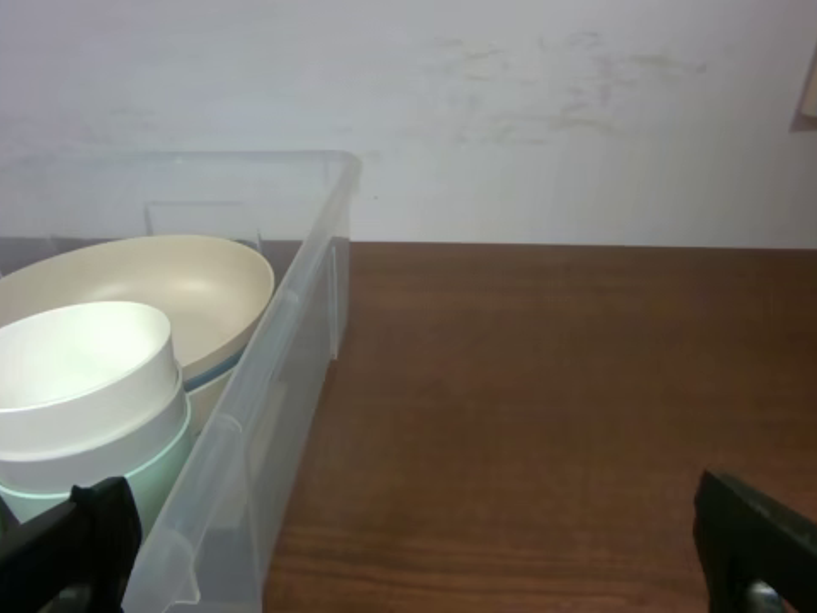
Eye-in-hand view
How far past the fingertips, in the pointing direction, is the white bowl at x=63, y=377? Give it in mm.
Answer: 152 mm
How far away is the large bowl at x=199, y=278 from the hand's fingertips? Give it in mm.
Answer: 372 mm
can u tell if the white bowl at x=63, y=377 is left or right of gripper
Answer: left
